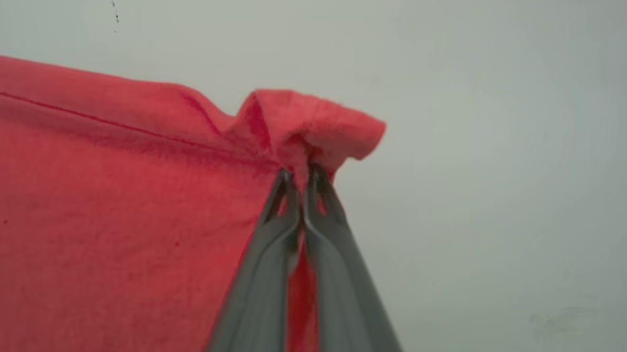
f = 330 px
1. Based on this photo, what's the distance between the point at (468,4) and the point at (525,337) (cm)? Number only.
48.2
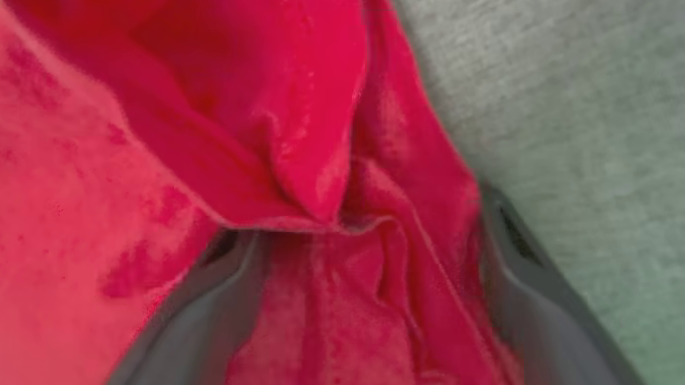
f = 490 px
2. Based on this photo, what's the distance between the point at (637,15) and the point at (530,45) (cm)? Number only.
1.7
